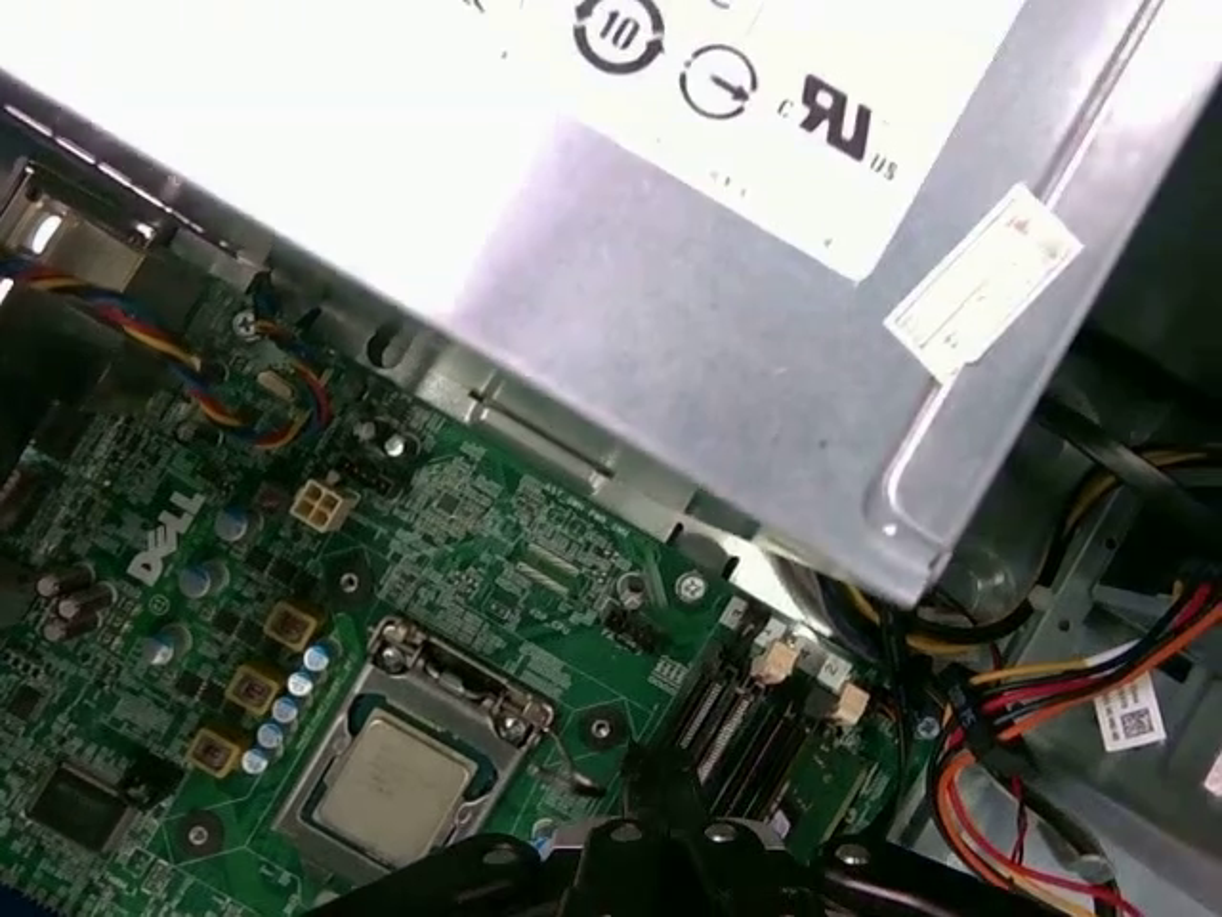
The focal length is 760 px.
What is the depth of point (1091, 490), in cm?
20.1
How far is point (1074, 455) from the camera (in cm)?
21.5
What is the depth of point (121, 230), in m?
0.18
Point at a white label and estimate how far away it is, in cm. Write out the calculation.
Pixel: (961, 310)
Edges: (915, 357), (1053, 214)
Span in the image = √((1053 − 915)² + (357 − 214)²) = 199 px
Actual span ≈ 1.5 cm
Distance = focal length × actual span ÷ span in the image = 760 × 1.5 ÷ 199 = 5.7 cm
